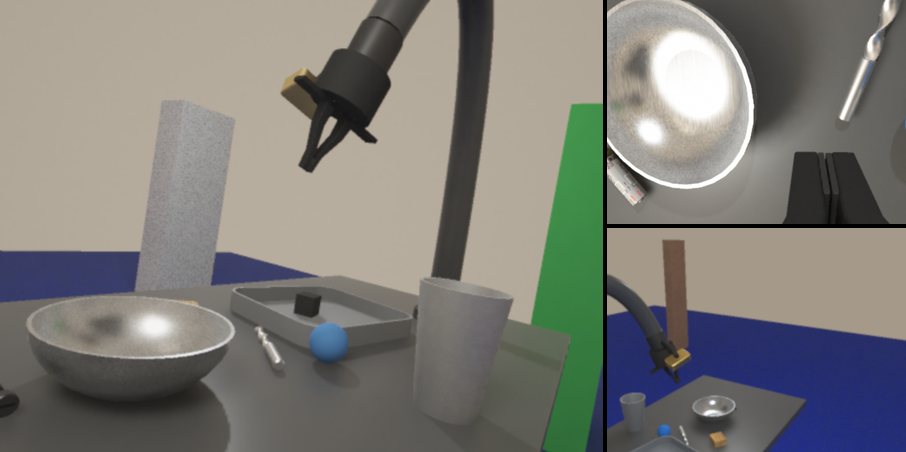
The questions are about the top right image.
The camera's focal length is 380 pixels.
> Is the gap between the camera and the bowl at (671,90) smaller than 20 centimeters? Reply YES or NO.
NO
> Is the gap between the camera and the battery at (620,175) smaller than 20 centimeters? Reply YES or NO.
NO
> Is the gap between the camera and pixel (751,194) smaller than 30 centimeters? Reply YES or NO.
NO
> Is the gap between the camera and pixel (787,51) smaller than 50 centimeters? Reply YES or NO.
YES
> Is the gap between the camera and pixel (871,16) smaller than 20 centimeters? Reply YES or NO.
NO
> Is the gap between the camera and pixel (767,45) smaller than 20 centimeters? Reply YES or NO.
NO
